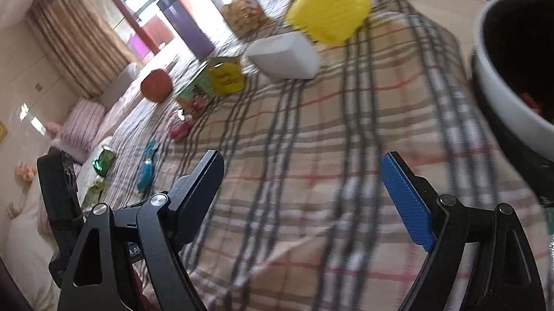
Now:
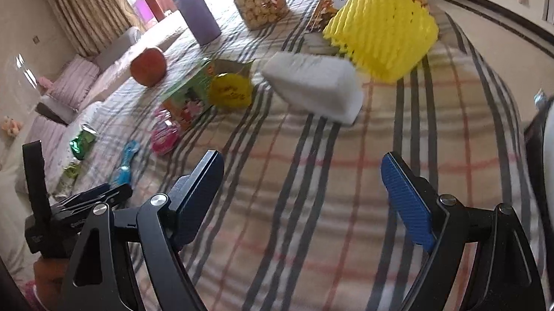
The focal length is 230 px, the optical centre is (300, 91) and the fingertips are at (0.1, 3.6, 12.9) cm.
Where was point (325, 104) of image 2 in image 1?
[293, 66]
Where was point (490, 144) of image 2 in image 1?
[414, 63]
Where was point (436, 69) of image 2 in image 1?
[376, 28]
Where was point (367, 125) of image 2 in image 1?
[324, 75]
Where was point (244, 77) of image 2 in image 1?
[236, 65]
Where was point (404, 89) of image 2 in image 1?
[350, 46]
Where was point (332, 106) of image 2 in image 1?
[297, 67]
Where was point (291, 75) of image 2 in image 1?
[264, 51]
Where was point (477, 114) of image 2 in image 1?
[405, 47]
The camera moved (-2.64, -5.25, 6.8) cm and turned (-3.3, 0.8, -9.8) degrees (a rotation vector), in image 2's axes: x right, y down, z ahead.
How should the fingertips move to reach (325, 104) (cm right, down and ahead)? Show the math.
Same point in image 1: (293, 66)
Lens distortion: small
Corrected for the turn = (293, 66) rotated by (3.3, -0.8, 9.8) degrees = (295, 51)
Disparity in y = 51 - 104 = -53 px
Pixels from centre = 51 - 91 = -40 px
Depth = (focal length * move down - pixels from centre * move ahead) / disparity = (230 * (-5.25) - (-40) * 6.8) / (-53) = (-1207.5 - (-272)) / (-53) = -935.5 / (-53) = 17.7 cm
Right of the camera = (x - centre x) * depth / focal length = (325 - 300) * 17.7 / 230 = 1.9 cm
Down from the camera = (y - centre y) * depth / focal length = (104 - 91) * 17.7 / 230 = 1.0 cm
From the fingertips = (right, down, depth) - fingertips = (1.9, 1.0, 17.7) - (0.1, 3.6, 12.9) = (1.8, -2.6, 4.8) cm
Would closing now pinch that exact spot? no
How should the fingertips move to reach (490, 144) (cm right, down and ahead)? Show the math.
Same point in image 1: (414, 63)
Lens distortion: too large to triangulate
Depth ~ 11.1 cm
Right of the camera ~ 12.6 cm
Down from the camera ~ 3.6 cm
From the fingertips = (right, down, depth) - fingertips = (12.6, 3.6, 11.1) - (0.1, 3.6, 12.9) = (12.5, 0.0, -1.8) cm
Would closing now pinch that exact spot? no
